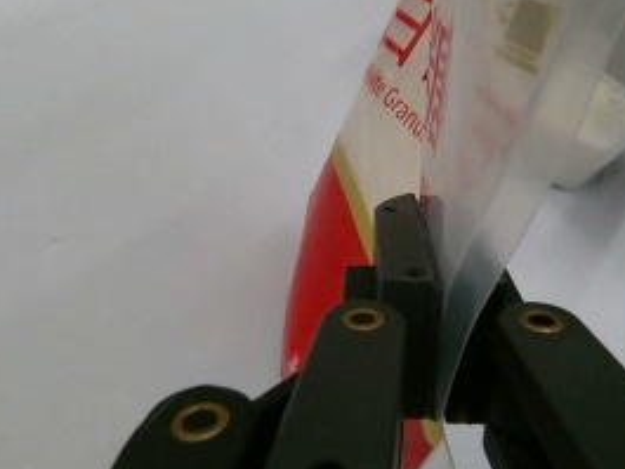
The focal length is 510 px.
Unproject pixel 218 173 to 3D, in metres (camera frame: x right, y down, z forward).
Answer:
(-0.038, -0.025, 0.216)

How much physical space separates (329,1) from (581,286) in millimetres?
205

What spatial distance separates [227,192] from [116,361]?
0.251 ft

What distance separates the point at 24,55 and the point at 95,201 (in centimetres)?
7.9

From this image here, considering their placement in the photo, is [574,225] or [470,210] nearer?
[470,210]

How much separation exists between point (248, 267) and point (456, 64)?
0.432 ft

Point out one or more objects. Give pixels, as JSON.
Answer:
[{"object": "pouch", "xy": [505, 152]}]

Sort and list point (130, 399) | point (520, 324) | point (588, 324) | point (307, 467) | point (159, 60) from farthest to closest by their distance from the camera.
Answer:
point (159, 60)
point (588, 324)
point (130, 399)
point (520, 324)
point (307, 467)

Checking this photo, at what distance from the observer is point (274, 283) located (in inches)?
7.73

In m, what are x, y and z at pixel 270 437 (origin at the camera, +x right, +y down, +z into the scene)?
(-0.005, 0.026, 0.065)

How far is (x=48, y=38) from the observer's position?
23.3 centimetres

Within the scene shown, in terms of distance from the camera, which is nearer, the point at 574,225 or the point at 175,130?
the point at 175,130

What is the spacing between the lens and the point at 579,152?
23.1 cm

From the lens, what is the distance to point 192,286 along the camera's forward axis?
18.9cm

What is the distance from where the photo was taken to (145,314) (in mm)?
181

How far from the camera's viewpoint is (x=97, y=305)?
179 mm

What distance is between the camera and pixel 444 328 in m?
0.082

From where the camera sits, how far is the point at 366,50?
0.276m
